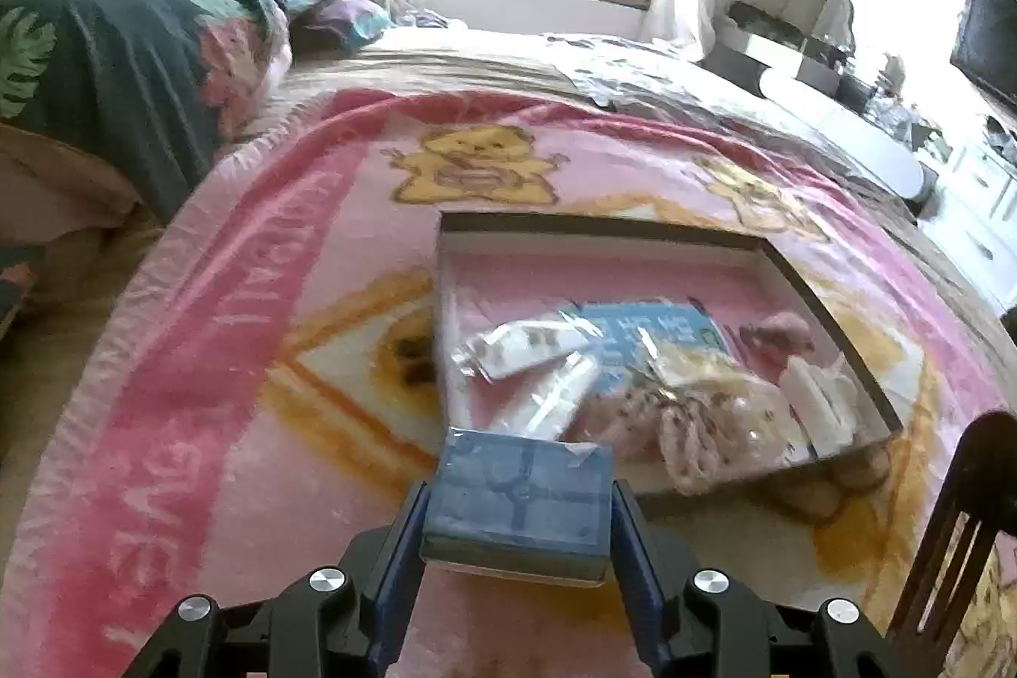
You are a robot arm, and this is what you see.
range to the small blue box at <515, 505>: 98 mm
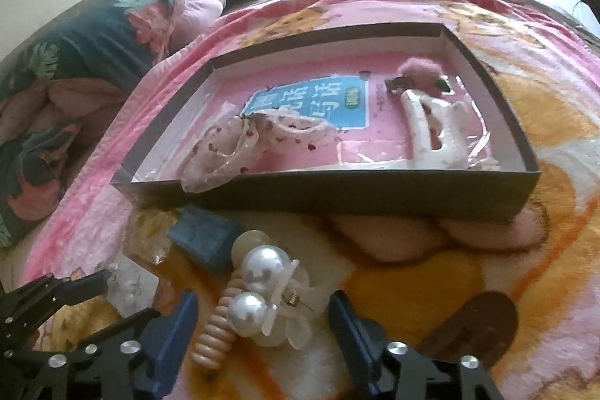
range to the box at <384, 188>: 113 mm
